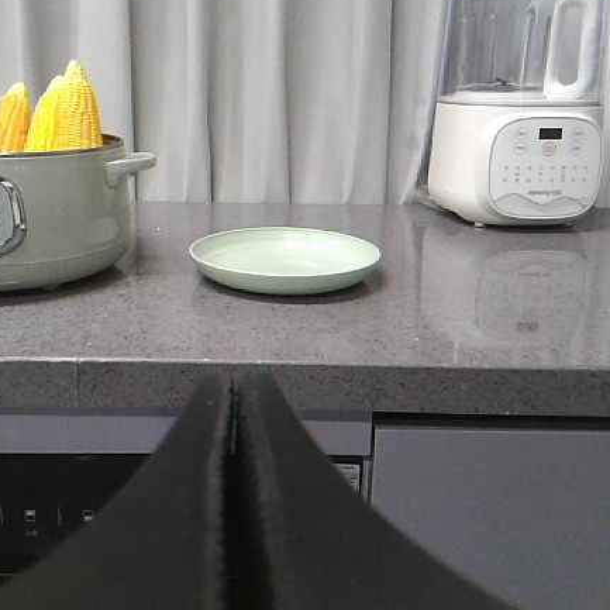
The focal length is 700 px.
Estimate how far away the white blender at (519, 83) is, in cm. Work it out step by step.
True size ≈ 22.2 cm
Edge pixels: (441, 79), (600, 88)
Size in pixels = √((600 - 441)² + (88 - 79)²) = 159 px
Depth = focal length × true size / size in pixels = 700 × 22.2 / 159 = 97.7 cm
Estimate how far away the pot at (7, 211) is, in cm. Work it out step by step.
True size ≈ 12.1 cm
Edge pixels: (7, 154), (7, 289)
Size in pixels = 289 - 154 = 135 px
Depth = focal length × true size / size in pixels = 700 × 12.1 / 135 = 62.7 cm
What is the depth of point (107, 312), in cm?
61.7
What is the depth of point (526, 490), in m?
0.55
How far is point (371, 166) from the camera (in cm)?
111.4
